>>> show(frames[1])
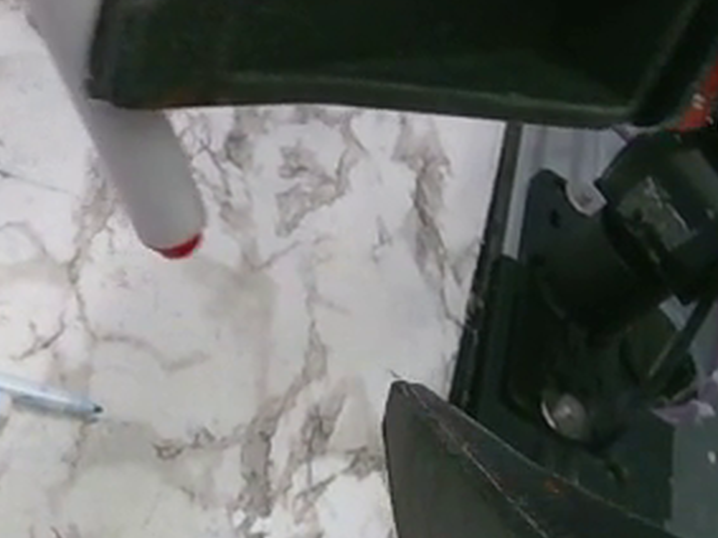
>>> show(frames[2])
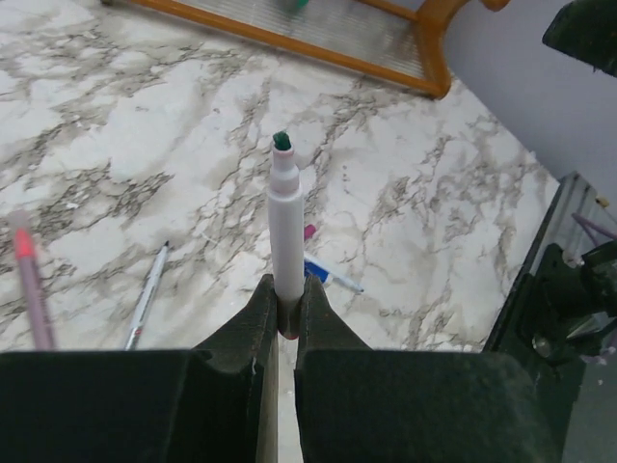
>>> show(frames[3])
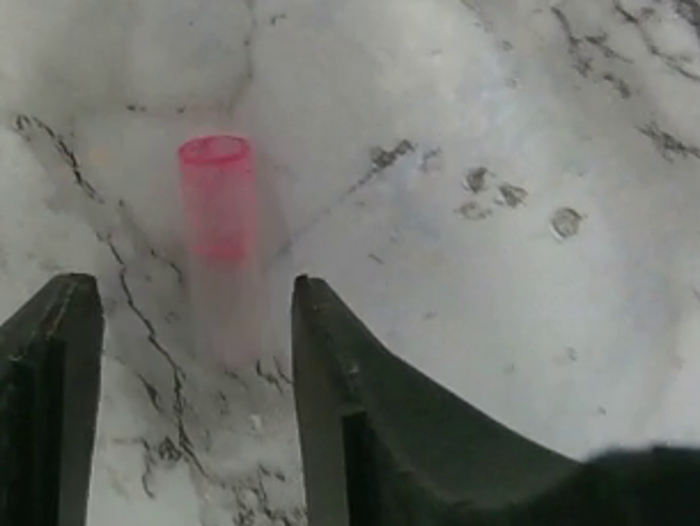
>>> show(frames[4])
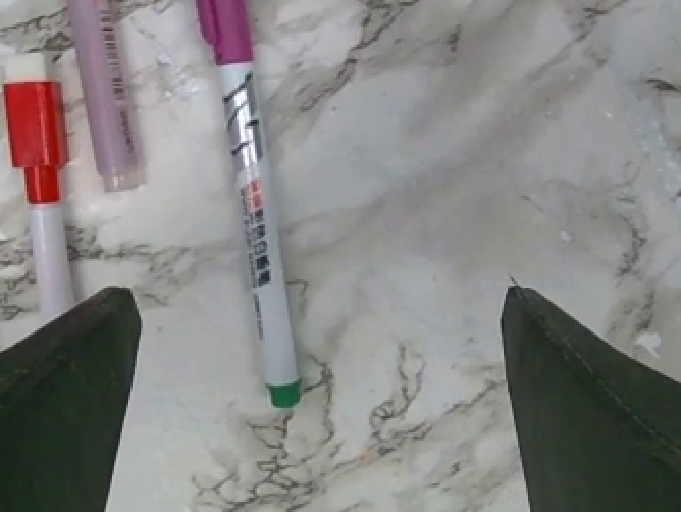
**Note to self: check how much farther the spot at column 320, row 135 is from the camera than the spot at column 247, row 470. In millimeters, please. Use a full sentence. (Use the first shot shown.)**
The spot at column 320, row 135 is farther from the camera than the spot at column 247, row 470 by 153 mm.

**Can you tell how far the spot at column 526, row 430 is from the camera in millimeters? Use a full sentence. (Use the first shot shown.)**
The spot at column 526, row 430 lies at roughly 537 mm from the camera.

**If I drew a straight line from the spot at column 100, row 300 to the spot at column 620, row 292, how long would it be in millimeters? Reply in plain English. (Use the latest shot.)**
Straight-line distance, the spot at column 100, row 300 to the spot at column 620, row 292: 164 mm.

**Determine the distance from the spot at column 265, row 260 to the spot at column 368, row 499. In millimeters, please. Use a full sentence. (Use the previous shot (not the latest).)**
The direct distance between the spot at column 265, row 260 and the spot at column 368, row 499 works out to 96 mm.

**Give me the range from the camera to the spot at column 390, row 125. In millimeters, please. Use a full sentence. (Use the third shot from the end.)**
Along the camera's viewing axis, the spot at column 390, row 125 is 548 mm out.

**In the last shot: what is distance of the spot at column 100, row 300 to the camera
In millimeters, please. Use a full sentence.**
The z-distance from the camera to the spot at column 100, row 300 is 138 mm.

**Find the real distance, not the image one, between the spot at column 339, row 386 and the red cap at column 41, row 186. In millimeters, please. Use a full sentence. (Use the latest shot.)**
Taking depth into account, the spot at column 339, row 386 and the red cap at column 41, row 186 are 104 mm apart.

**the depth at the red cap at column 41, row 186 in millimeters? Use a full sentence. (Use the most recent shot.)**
Measured from the camera, the red cap at column 41, row 186 is 222 mm away.

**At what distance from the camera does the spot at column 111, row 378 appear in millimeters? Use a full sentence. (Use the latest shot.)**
The spot at column 111, row 378 is at a depth of 134 mm.

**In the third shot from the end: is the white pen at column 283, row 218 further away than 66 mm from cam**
yes

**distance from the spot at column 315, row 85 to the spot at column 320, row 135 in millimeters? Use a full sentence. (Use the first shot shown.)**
In the real scene, the spot at column 315, row 85 and the spot at column 320, row 135 are separated by 474 mm, point to point.

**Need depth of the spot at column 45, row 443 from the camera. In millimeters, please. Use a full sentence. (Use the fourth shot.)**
The spot at column 45, row 443 has a depth from the camera of 106 mm.

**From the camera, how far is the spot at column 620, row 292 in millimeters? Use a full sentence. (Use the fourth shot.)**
The spot at column 620, row 292 sits 243 mm from the camera.

